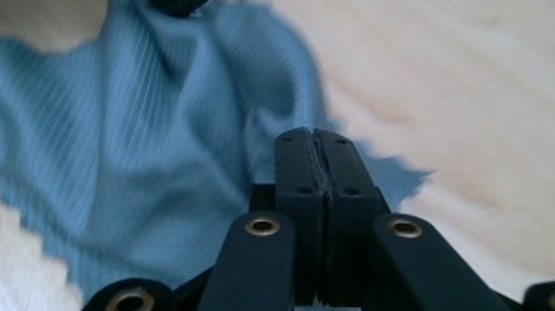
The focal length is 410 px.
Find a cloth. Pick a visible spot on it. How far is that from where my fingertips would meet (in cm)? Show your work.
Where the fingertips would meet: pixel (308, 174), depth ≈ 11.2 cm
Cloth: pixel (120, 129), depth ≈ 14.2 cm
Forward = object depth − fingertip depth = 14.2 − 11.2 = 3.0 cm
Right of the fingertips ≈ -6.4 cm
Down from the fingertips ≈ -1.4 cm
Total distance = √(forward² + right² + down²) = √(3.0² + (-6.4)² + (-1.4)²) = 7.2 cm
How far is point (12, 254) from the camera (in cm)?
13.4
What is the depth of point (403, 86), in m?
0.195
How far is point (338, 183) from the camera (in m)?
0.084
